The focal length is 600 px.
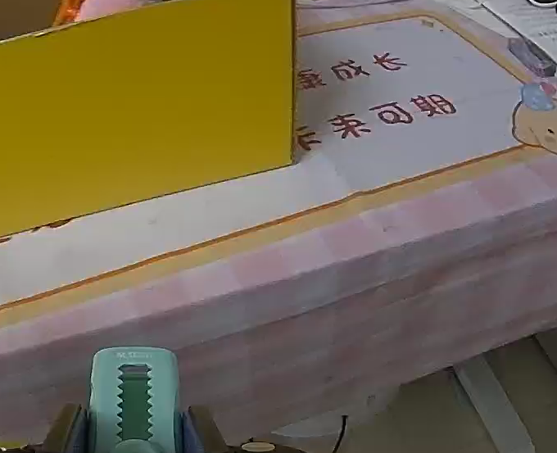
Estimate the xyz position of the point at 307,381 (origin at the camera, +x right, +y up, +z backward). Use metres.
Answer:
(0.021, -0.098, -0.385)

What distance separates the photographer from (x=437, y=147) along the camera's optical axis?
39.3cm

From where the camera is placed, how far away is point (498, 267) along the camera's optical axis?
0.39m

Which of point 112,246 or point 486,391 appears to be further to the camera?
point 486,391

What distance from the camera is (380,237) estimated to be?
0.34 meters

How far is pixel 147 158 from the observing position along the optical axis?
32.8 cm

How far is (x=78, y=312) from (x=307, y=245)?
0.410 feet

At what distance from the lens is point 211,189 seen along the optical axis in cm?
35.8

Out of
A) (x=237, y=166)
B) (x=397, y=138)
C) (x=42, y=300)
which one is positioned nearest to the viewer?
(x=42, y=300)

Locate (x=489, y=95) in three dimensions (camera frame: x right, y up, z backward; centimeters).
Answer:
(16.5, 10.0, -44.4)

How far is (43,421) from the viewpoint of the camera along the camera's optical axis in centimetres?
30.5

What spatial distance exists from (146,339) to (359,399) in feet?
0.64

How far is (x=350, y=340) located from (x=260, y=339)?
6.7cm

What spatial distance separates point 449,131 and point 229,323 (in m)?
0.21

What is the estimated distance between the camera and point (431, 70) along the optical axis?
0.47m

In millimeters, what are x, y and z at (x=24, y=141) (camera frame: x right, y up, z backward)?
(-127, 45, -291)

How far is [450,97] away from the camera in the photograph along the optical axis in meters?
0.44

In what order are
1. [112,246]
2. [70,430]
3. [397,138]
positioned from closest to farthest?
[70,430]
[112,246]
[397,138]

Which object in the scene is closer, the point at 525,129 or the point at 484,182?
the point at 484,182

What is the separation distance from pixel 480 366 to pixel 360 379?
0.81m

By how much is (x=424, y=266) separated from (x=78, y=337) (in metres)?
0.20

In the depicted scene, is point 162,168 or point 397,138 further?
point 397,138

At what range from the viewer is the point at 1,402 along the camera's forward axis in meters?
0.29
